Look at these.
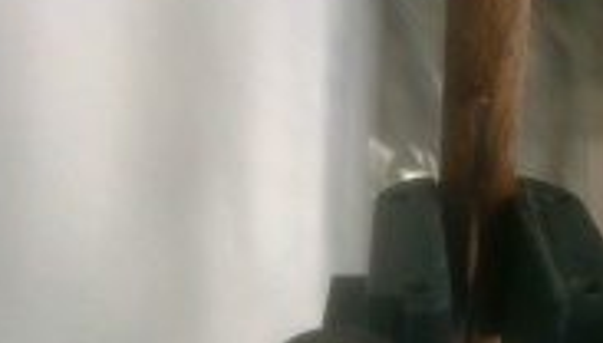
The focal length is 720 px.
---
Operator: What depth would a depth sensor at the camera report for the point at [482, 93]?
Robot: The point at [482, 93] lies at roughly 0.080 meters from the camera.
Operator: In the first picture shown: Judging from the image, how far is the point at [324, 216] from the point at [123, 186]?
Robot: Straight-line distance, the point at [324, 216] to the point at [123, 186]: 0.085 meters.
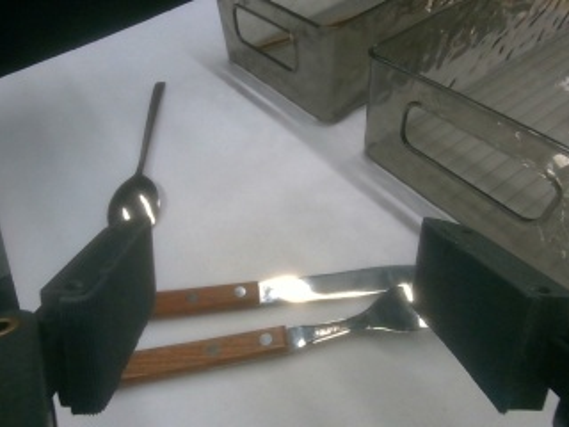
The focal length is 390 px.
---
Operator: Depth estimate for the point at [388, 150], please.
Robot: The camera's distance to the point at [388, 150] comes out to 0.250 meters.
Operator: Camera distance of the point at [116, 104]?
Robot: From the viewpoint of this photo, the point at [116, 104] is 0.343 meters away.
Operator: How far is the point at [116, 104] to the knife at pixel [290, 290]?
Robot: The straight-line distance between the point at [116, 104] and the knife at pixel [290, 290] is 0.251 meters.
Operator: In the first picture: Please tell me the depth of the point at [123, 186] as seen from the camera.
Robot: The z-distance from the camera to the point at [123, 186] is 0.161 meters.
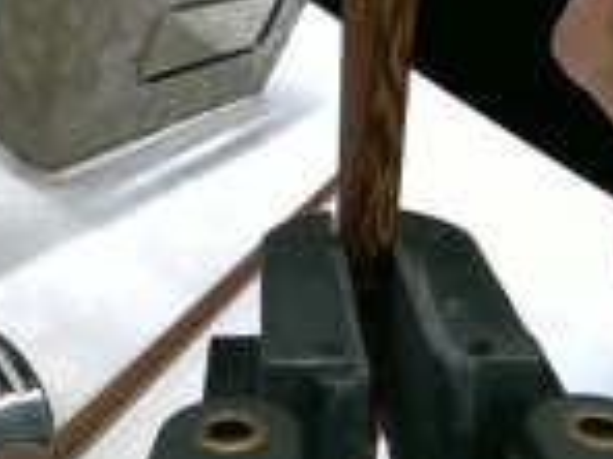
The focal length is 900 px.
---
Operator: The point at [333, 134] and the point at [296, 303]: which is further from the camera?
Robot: Of the pair the point at [333, 134] and the point at [296, 303], the one farther out is the point at [333, 134].
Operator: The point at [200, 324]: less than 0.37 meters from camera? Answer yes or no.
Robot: Yes
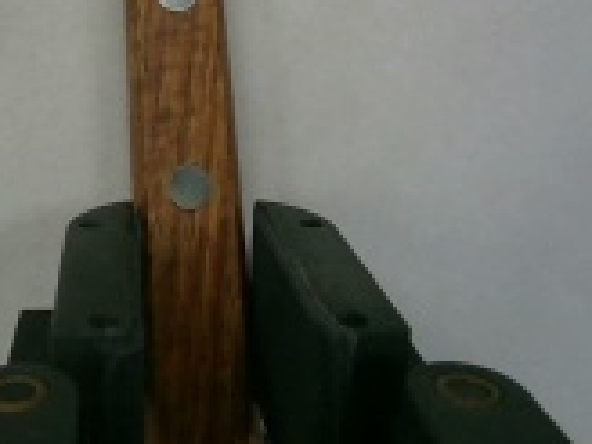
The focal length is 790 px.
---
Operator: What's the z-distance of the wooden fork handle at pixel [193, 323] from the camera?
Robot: The camera is separated from the wooden fork handle at pixel [193, 323] by 0.088 meters.
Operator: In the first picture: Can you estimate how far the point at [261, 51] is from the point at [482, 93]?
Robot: distance from the point at [482, 93] to the point at [261, 51] is roughly 0.132 meters
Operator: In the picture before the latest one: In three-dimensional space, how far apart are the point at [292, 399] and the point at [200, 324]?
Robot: A string stretched from the point at [292, 399] to the point at [200, 324] would measure 0.214 meters.
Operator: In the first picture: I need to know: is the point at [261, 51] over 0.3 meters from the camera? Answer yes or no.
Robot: No
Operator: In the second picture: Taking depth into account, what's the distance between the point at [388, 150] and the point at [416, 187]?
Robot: In the real scene, the point at [388, 150] and the point at [416, 187] are separated by 0.029 meters, point to point.
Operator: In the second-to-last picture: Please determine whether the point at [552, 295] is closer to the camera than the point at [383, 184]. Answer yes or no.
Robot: No
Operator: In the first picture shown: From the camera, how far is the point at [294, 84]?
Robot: The point at [294, 84] has a depth from the camera of 0.220 meters.
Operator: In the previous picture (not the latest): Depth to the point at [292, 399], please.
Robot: The camera's distance to the point at [292, 399] comes out to 0.078 meters.
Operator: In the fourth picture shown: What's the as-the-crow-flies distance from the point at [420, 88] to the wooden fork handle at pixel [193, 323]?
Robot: The point at [420, 88] and the wooden fork handle at pixel [193, 323] are 0.055 meters apart.
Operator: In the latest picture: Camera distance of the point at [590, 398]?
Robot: The depth of the point at [590, 398] is 0.125 meters.
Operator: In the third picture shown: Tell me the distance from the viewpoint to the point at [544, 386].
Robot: From the look of it, the point at [544, 386] is 0.078 meters from the camera.
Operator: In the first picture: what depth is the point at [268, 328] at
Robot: The distance from the camera to the point at [268, 328] is 0.204 meters.
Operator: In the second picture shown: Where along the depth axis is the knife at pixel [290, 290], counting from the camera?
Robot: The knife at pixel [290, 290] is at a depth of 0.211 meters.
